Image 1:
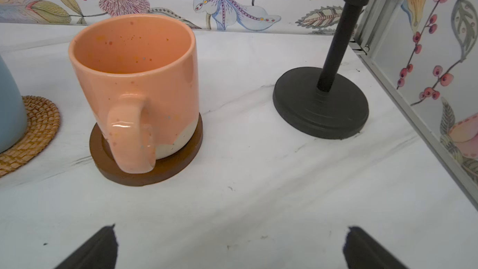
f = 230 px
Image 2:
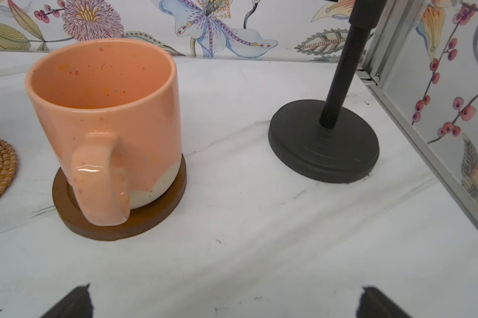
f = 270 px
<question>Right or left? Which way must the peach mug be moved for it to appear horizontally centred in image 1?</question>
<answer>right</answer>
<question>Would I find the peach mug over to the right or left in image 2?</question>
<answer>left</answer>
